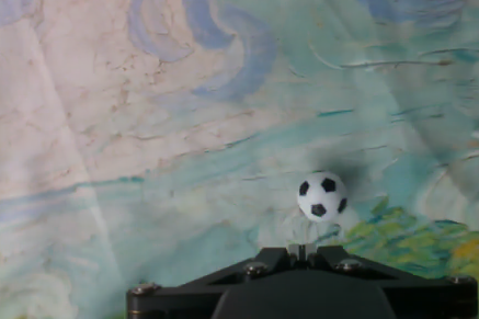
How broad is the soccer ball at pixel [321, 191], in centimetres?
roughly 3.2 cm
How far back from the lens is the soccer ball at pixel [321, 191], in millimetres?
The camera is 326 mm from the soccer ball at pixel [321, 191].
